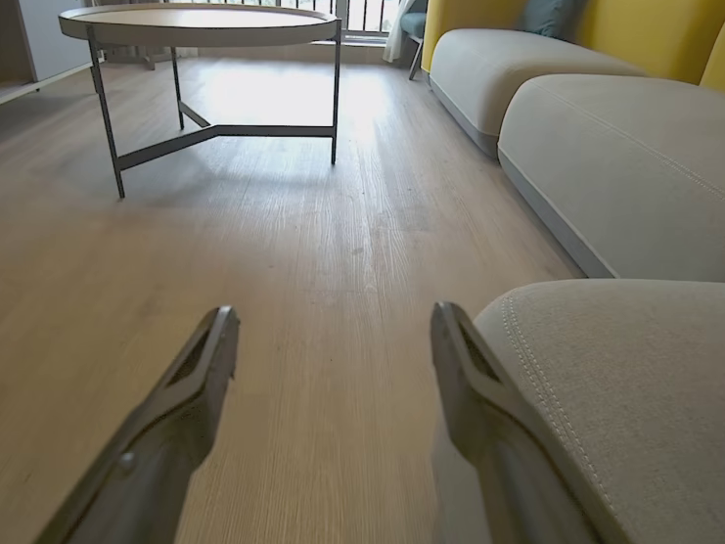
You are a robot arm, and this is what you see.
the seat @ <634, 399> depth value	0.33 m
the point at <622, 475> depth (from camera)	0.29 m
depth reading for the point at <157, 125>	1.90 m
depth of the point at <618, 365>	0.36 m
depth at the point at <578, 158>	1.07 m
the point at <597, 72> depth value	1.52 m
the point at <250, 156> distance from viewpoint	1.66 m
